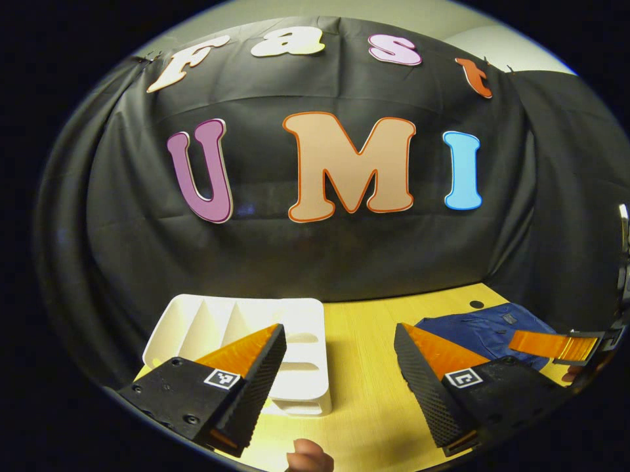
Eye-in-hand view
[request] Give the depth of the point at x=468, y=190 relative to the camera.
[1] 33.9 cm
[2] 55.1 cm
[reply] [2]
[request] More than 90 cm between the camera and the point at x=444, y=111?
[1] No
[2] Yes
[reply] [1]
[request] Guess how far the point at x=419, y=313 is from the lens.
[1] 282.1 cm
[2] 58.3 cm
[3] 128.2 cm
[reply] [2]
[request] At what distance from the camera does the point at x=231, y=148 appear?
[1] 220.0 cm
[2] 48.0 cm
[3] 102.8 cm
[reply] [2]
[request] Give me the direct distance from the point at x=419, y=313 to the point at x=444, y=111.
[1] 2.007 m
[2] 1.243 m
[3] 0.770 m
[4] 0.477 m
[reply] [3]
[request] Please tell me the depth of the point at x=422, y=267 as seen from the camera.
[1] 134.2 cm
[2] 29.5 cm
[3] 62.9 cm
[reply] [3]
